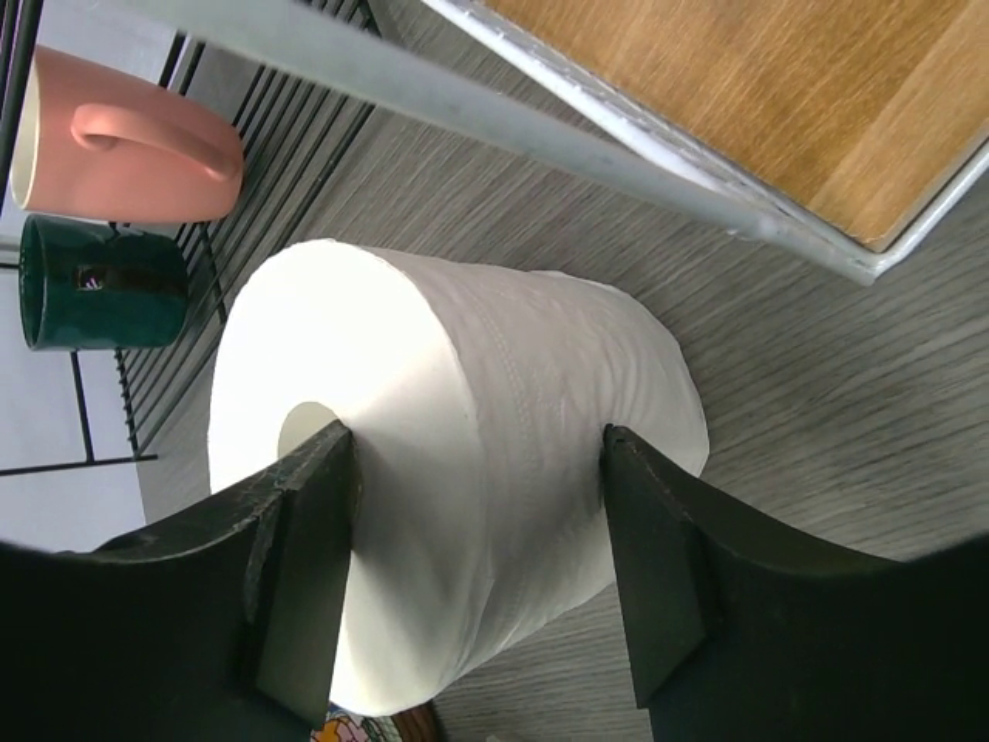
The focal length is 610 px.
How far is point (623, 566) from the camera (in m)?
0.13
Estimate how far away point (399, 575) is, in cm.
12.7
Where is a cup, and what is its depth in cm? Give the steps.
Pixel: (112, 147)
Endpoints: (117, 219), (144, 80)
Size in pixels = √((144 - 117)² + (219 - 80)²) = 142 px
True size ≈ 7.5 cm
Distance from the camera = focal length · true size / size in pixels = 610 · 7.5 / 142 = 32.2 cm
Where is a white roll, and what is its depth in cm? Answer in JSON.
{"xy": [475, 379], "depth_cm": 11.6}
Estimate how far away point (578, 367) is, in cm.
14.1
